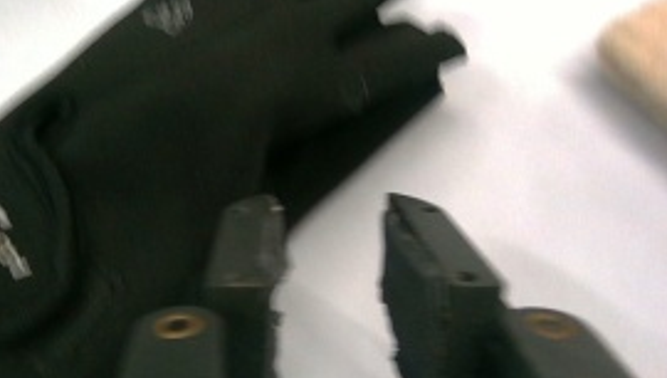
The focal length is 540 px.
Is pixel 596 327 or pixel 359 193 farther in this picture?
pixel 359 193

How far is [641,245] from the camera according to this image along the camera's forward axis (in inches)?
5.92

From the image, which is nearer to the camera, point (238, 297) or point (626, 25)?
point (238, 297)

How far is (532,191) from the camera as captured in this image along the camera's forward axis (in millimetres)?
161

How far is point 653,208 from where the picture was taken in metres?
0.156

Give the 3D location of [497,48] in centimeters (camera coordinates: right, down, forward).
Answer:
(5.6, -4.9, 19.3)

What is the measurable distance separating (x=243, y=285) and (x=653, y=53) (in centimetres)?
14.6

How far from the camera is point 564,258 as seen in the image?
0.149 meters

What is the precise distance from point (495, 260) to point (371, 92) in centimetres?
6.0

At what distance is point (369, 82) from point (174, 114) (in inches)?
2.30

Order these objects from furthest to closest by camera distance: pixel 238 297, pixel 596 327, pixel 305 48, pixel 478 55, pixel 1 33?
pixel 1 33 → pixel 478 55 → pixel 305 48 → pixel 596 327 → pixel 238 297

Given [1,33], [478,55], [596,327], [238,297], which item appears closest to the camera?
[238,297]

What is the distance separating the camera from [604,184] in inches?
6.34

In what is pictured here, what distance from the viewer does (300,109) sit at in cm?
15.9

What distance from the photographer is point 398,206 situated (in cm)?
9.8

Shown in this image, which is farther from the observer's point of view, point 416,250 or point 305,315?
point 305,315

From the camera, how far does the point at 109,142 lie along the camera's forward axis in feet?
0.485

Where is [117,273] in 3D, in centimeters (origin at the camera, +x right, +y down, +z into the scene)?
(-5.9, 2.3, 14.0)

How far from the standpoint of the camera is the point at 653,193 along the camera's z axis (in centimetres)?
15.9

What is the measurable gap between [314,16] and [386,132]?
4.2cm

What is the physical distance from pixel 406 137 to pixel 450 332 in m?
0.108

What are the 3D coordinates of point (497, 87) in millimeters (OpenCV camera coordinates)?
(53, -33, 183)

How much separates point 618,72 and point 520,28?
1.63 inches
